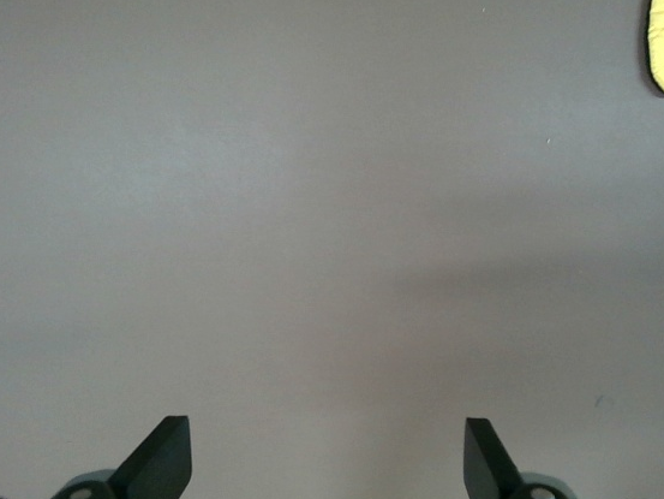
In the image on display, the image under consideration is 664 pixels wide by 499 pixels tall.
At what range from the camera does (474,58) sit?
22.88 inches

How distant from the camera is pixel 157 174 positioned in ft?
2.01

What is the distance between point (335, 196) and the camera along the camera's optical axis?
0.61 meters

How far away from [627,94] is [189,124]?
56.0 centimetres

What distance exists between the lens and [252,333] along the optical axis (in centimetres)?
64.2

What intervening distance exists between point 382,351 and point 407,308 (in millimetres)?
71

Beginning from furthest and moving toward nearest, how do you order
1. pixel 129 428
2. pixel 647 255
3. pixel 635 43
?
pixel 129 428, pixel 647 255, pixel 635 43

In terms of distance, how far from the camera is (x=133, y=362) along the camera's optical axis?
2.143 ft

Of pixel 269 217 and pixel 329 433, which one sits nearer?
pixel 269 217

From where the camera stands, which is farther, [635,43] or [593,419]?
[593,419]

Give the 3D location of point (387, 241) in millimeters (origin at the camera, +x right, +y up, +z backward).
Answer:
(74, 11, -617)

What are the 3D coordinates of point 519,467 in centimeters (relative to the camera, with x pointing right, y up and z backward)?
(27.9, -32.4, -66.3)

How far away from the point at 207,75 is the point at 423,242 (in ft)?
1.13

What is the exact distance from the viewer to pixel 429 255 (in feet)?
2.03

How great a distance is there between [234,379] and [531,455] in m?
0.45

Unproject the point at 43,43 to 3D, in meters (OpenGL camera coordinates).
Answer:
(-0.351, 0.250, -0.595)

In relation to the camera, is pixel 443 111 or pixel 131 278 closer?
pixel 443 111

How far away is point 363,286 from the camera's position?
2.058 feet

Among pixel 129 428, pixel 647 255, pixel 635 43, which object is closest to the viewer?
pixel 635 43

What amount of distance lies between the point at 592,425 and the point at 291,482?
0.45 metres

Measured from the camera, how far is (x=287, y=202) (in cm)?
61.4

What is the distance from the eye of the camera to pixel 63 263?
2.084 ft

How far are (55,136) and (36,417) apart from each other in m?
0.39
